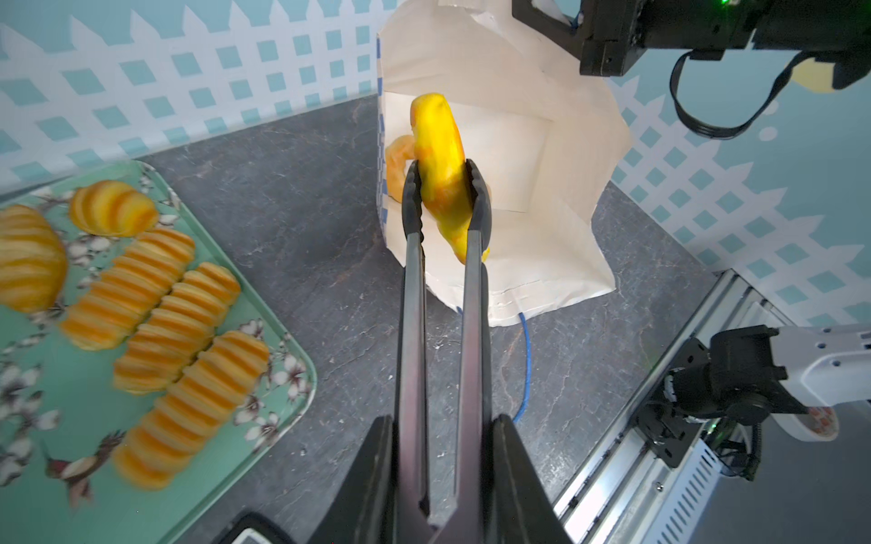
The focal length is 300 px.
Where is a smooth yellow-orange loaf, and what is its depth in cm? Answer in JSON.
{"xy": [110, 210], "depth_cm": 37.9}
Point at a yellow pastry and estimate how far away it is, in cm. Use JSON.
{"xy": [173, 431], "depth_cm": 28.7}
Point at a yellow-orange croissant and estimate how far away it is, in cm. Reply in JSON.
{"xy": [128, 289], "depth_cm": 34.0}
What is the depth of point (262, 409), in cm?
34.3
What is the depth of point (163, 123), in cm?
49.5
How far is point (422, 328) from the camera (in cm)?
9.8
